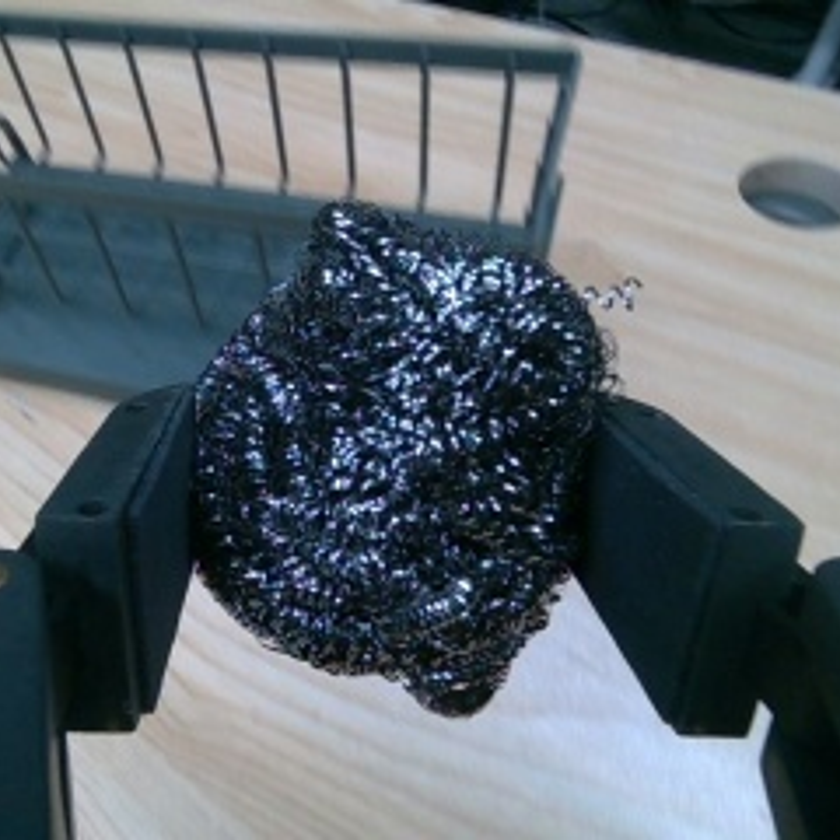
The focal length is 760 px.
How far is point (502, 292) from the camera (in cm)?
8.9
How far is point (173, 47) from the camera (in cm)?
26.2
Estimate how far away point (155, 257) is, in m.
0.294
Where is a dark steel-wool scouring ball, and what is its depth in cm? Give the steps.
Location: (407, 383)
Edge pixels: (314, 661), (475, 239)
Size in pixels = √((475 − 314)² + (661 − 239)²) = 452 px
Real size ≈ 5.5 cm
Distance from the camera = focal length × real size / size in pixels = 760 × 5.5 / 452 = 9.2 cm
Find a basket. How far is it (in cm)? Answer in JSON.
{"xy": [36, 264], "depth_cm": 30.4}
